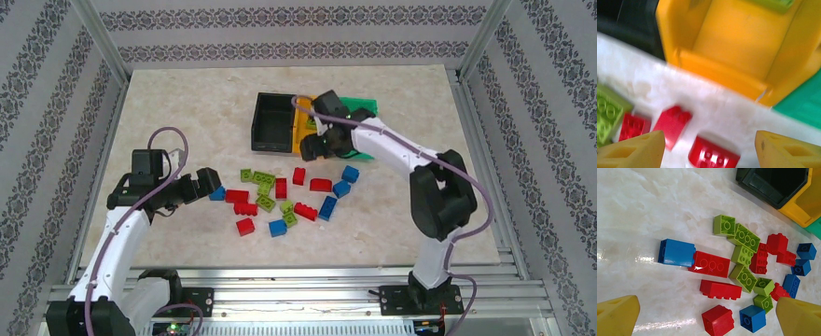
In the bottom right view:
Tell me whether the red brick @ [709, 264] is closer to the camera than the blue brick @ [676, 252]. No.
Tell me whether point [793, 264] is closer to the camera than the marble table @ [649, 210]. No.
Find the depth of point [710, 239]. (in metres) It's about 0.239 m away.
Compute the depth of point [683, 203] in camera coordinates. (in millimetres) I'd say 214 mm.
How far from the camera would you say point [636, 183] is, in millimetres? Point [636, 183] sits about 179 mm away.
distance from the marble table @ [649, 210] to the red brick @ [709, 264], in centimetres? About 11.5 cm.
